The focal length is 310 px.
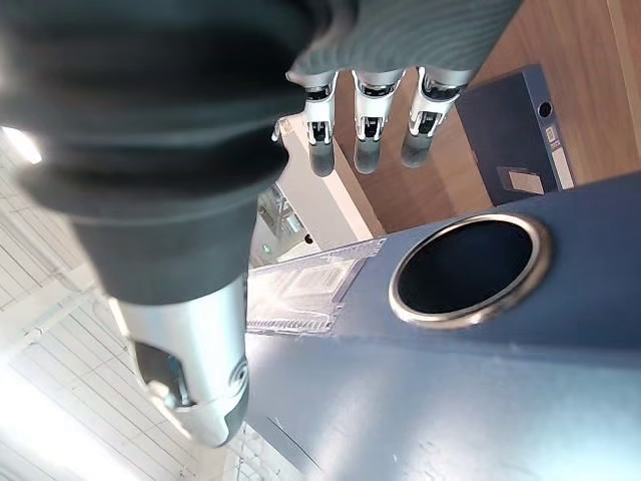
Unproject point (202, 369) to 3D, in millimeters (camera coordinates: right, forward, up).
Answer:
(-25, 76, -27)

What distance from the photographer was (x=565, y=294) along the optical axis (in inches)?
3.15

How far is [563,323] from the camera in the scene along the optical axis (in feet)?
0.249

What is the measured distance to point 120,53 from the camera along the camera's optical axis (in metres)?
0.045

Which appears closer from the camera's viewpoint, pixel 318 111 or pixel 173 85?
pixel 173 85

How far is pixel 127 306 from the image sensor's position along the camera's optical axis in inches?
2.68

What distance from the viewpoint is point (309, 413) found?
0.162 m

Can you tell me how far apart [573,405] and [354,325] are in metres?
0.064

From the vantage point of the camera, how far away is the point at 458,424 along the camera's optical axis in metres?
0.107

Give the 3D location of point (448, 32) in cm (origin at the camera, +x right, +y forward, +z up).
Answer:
(3.1, 6.9, 4.9)

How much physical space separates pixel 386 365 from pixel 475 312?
34 mm

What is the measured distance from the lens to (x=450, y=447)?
118 millimetres

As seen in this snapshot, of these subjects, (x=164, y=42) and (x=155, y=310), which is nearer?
(x=164, y=42)

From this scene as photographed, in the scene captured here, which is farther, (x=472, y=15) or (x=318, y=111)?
(x=318, y=111)

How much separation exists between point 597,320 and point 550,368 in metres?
0.015

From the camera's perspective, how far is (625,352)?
2.53 inches

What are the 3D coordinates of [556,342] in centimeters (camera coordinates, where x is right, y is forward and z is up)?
(5.8, 7.4, -2.0)

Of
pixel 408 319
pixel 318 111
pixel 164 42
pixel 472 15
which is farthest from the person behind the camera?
pixel 318 111

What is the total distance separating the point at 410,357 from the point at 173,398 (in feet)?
0.221

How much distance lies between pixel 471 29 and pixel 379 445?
0.511ft

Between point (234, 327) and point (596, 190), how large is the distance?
4.42 inches

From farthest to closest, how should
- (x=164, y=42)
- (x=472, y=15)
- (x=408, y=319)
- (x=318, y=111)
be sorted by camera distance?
(x=318, y=111) → (x=408, y=319) → (x=472, y=15) → (x=164, y=42)

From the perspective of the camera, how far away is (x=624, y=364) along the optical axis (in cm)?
6.5
